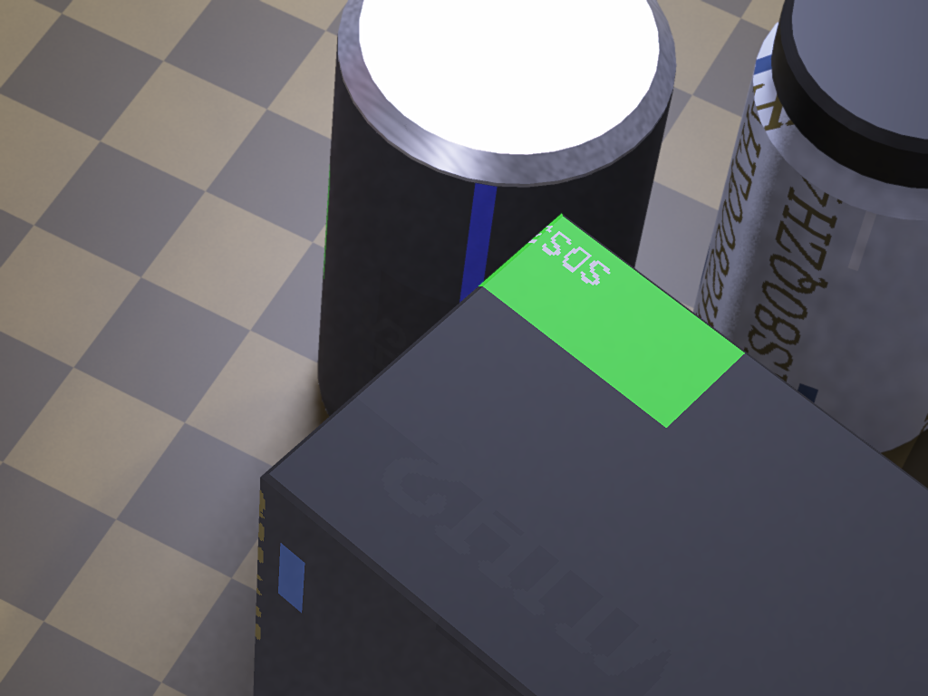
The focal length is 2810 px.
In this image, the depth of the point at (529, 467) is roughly 14.7 inches.
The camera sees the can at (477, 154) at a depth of 20.7 inches.
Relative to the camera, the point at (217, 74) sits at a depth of 27.1 inches.
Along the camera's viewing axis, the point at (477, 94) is 21.0 inches out.
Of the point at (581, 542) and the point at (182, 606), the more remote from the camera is the point at (182, 606).
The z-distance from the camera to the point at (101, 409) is 24.8 inches.
